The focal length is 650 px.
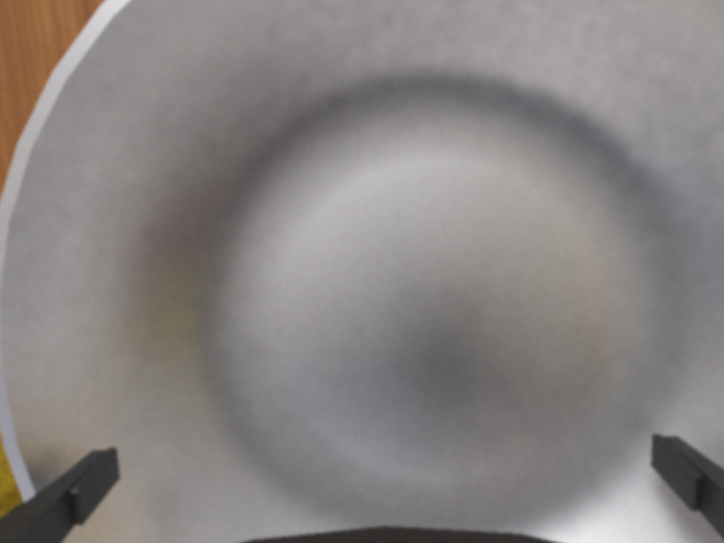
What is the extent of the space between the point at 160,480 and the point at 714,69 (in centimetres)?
14.3

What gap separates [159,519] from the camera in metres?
0.14

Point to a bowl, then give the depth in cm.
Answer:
(468, 229), 14.8 cm

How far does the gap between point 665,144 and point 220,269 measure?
101mm

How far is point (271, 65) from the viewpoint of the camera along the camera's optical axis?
14.0 centimetres

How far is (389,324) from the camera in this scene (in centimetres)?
15.1

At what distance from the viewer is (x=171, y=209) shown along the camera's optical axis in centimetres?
14.7

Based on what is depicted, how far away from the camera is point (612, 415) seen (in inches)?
5.75

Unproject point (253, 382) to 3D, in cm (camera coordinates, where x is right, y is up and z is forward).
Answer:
(-2.6, -2.7, 15.6)

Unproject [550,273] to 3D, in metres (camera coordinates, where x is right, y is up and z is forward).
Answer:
(0.043, 0.000, 0.146)

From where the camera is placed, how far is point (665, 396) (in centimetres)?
14.2

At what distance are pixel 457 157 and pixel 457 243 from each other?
0.02m

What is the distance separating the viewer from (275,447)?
0.512 ft

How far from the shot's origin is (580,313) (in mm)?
146

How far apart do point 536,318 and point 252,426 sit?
0.235 ft
